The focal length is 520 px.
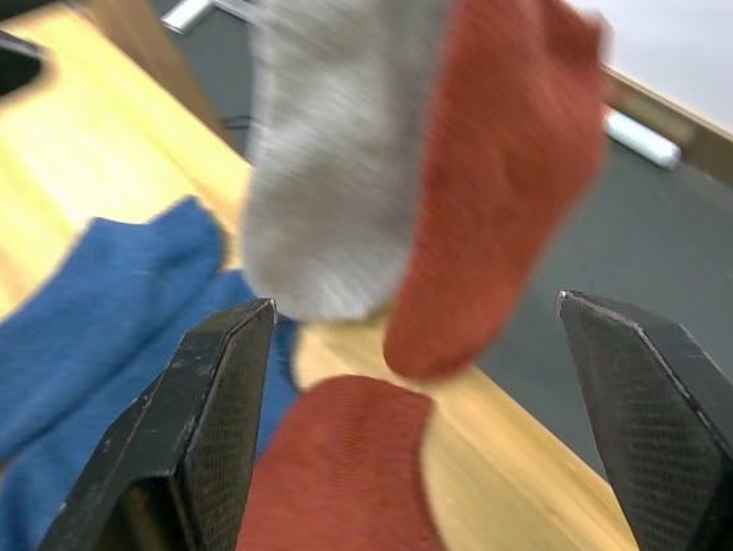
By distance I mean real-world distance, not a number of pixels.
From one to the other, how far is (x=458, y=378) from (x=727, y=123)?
2.804ft

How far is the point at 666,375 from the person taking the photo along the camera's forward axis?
6.8 cm

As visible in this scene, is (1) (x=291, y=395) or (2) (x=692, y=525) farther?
(1) (x=291, y=395)

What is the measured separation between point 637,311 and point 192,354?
0.069 metres

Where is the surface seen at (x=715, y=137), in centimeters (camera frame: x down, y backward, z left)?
(-23.3, -84.5, -58.9)

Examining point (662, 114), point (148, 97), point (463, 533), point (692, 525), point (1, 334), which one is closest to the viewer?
point (692, 525)

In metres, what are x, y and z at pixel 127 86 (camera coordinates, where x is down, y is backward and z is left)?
(-0.132, -0.358, 0.167)

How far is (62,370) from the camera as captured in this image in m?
0.265

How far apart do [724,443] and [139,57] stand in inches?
18.30

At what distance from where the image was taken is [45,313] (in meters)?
0.282

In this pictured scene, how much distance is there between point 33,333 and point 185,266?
3.44 inches

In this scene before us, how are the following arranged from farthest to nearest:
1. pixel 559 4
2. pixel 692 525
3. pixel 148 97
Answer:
pixel 148 97 > pixel 559 4 > pixel 692 525

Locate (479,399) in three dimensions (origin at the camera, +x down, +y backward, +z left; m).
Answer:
(0.055, -0.231, -0.050)

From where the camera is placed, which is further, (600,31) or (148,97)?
(148,97)

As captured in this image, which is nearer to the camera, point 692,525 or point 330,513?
point 692,525

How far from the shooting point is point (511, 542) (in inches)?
8.22

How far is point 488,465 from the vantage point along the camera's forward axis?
22.0 centimetres

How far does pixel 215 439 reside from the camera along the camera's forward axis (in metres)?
0.069

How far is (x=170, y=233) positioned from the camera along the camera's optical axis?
0.288 m

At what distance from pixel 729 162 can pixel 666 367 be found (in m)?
0.998

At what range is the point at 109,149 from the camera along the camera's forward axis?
335 mm

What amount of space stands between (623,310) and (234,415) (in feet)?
0.207

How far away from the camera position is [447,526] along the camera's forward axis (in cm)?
21.4
